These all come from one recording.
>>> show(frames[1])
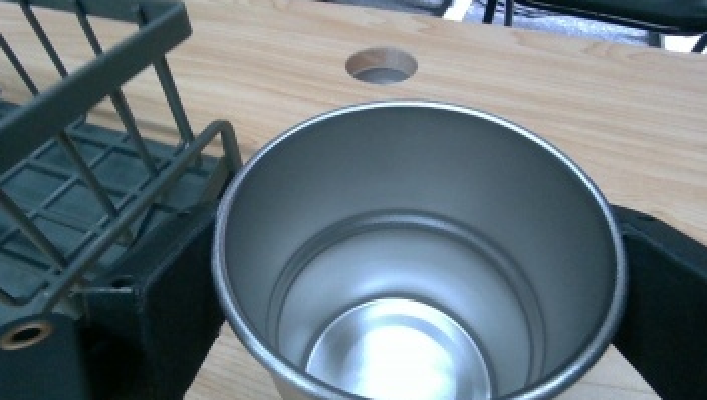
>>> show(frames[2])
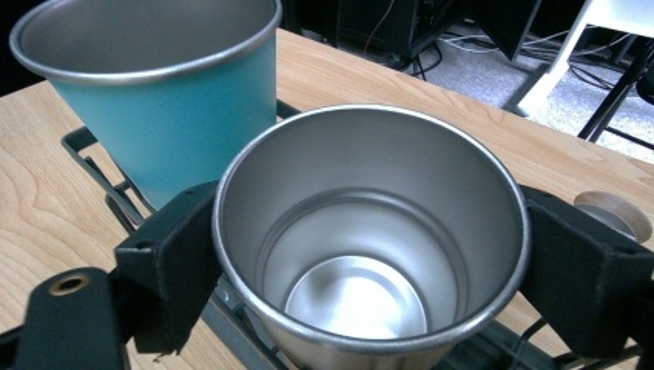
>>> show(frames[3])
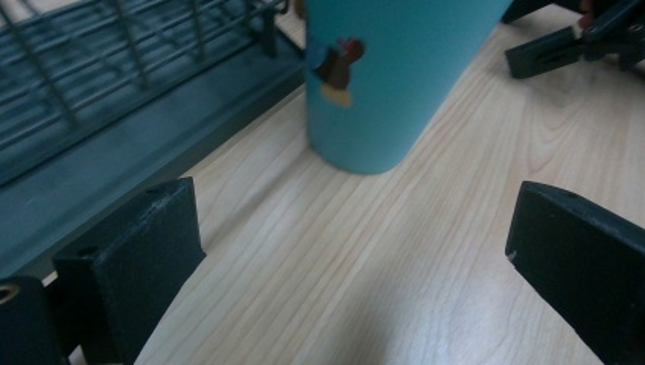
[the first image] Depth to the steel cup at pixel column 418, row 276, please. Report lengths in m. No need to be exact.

0.14

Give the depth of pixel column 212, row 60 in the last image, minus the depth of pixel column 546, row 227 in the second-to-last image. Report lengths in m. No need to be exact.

0.10

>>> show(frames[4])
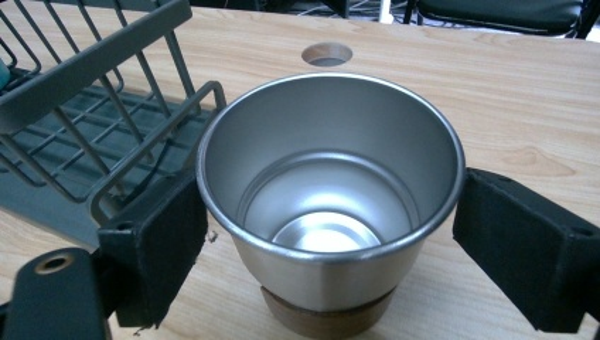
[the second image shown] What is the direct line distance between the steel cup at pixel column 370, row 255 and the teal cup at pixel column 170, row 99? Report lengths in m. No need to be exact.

0.09

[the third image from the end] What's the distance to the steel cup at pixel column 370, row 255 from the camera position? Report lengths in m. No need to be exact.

0.14

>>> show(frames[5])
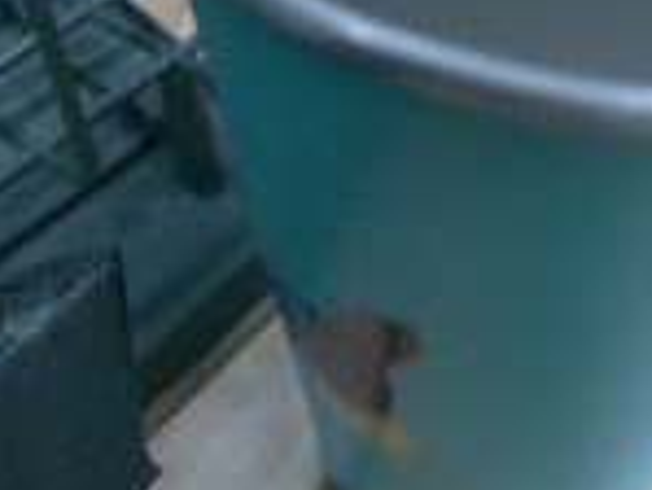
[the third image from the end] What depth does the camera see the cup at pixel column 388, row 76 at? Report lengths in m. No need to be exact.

0.12

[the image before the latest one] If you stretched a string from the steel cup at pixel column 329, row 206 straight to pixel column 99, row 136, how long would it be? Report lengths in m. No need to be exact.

0.13

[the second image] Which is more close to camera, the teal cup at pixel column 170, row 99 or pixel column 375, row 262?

teal cup at pixel column 170, row 99

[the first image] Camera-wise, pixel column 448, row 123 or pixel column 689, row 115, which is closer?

pixel column 448, row 123

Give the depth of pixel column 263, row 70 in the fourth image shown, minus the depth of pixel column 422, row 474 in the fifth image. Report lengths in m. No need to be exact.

0.17

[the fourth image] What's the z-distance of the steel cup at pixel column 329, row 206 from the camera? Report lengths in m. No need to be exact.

0.15

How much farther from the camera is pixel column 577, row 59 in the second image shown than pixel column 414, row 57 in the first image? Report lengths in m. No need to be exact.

1.31

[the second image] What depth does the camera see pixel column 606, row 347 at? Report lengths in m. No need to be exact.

0.06

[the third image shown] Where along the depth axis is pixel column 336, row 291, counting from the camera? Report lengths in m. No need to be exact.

0.14

